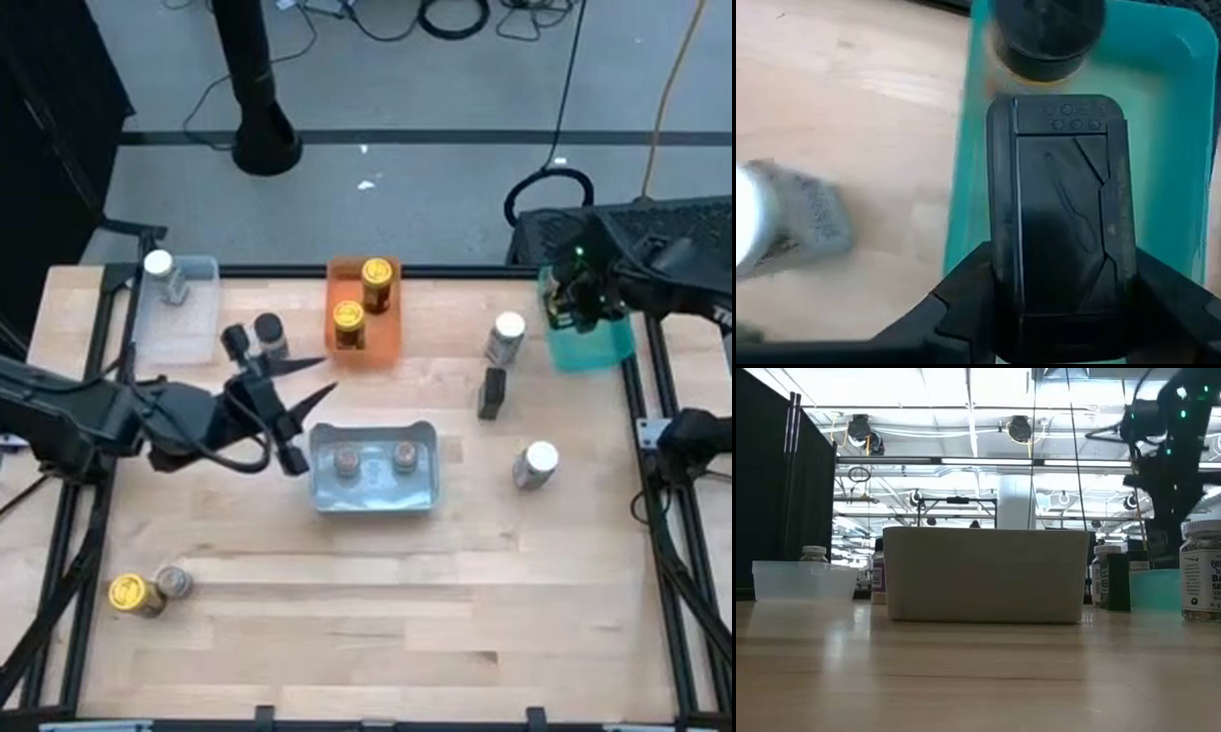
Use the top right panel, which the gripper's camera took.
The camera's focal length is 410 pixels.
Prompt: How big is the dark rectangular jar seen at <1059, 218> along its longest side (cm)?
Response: Around 5.6cm.

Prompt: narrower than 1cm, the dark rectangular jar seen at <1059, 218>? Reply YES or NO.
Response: NO.

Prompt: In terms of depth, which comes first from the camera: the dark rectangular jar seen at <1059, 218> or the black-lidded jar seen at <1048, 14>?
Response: The dark rectangular jar.

